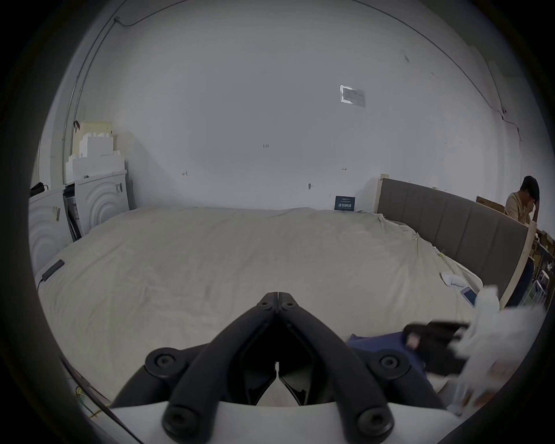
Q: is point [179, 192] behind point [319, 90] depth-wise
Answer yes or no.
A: yes
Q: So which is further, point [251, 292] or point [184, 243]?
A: point [184, 243]
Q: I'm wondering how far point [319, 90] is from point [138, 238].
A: 146.8 centimetres
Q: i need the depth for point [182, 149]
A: 104.3 centimetres
